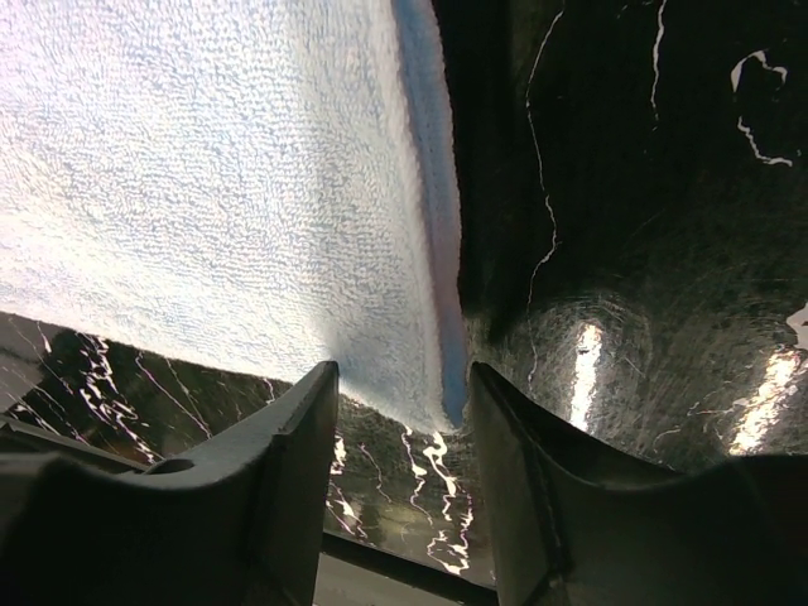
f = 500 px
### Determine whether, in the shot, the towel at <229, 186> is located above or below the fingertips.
Above.

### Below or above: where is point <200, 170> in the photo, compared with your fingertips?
Above.

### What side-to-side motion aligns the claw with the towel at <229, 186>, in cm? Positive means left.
+4.2

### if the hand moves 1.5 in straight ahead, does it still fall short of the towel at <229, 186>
No.

